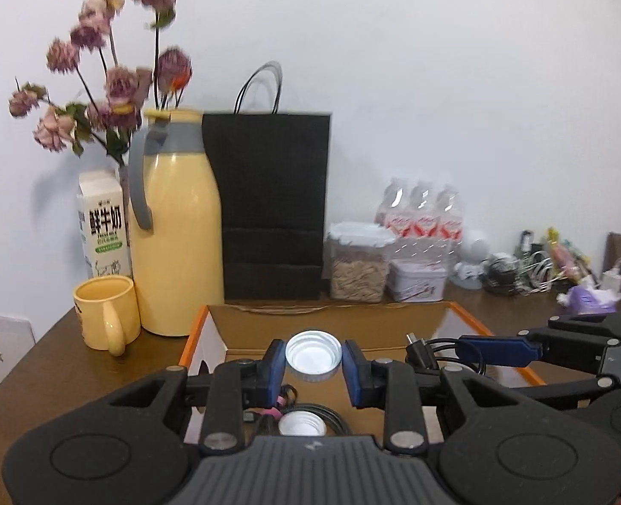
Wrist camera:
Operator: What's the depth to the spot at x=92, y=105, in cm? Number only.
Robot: 42.4
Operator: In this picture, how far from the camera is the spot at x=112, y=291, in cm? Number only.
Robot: 40.8
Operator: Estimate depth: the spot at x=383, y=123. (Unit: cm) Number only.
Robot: 61.4
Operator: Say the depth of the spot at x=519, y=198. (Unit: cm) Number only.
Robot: 69.3
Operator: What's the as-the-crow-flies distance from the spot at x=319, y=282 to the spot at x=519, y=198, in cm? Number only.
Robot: 57.5
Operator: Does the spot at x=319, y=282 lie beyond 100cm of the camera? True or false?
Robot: False.
